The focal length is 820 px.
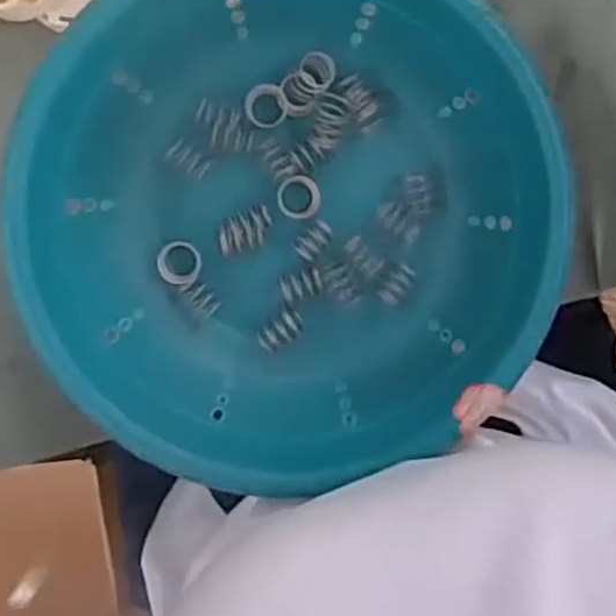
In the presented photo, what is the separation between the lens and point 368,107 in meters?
0.45

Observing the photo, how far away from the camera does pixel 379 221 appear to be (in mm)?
459

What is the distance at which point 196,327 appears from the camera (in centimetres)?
46.5

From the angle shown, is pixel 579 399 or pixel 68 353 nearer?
pixel 68 353

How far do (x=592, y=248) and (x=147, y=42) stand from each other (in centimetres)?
27.8

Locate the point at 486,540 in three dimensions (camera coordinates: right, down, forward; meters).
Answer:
(0.064, 0.082, 0.299)

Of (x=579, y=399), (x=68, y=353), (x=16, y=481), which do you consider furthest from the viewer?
(x=16, y=481)

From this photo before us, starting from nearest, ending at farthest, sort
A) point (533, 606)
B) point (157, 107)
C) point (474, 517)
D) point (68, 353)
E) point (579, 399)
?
1. point (533, 606)
2. point (474, 517)
3. point (68, 353)
4. point (157, 107)
5. point (579, 399)

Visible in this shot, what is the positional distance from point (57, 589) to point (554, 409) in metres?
0.95

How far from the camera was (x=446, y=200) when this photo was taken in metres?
0.46

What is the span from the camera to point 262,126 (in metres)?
0.44

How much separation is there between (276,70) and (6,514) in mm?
987

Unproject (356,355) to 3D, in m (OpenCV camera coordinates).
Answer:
(0.028, 0.026, 0.464)

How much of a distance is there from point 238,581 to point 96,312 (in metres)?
0.17

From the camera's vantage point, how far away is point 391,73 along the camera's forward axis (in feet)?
1.50

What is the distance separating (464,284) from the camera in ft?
1.50

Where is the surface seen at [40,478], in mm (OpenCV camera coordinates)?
(-396, 249, 1255)

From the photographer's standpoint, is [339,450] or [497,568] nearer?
[497,568]

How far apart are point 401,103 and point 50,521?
99.4 centimetres

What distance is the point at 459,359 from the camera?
16.95 inches

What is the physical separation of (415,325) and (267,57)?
172 millimetres

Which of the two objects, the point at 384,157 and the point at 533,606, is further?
the point at 384,157

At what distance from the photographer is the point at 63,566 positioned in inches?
48.84
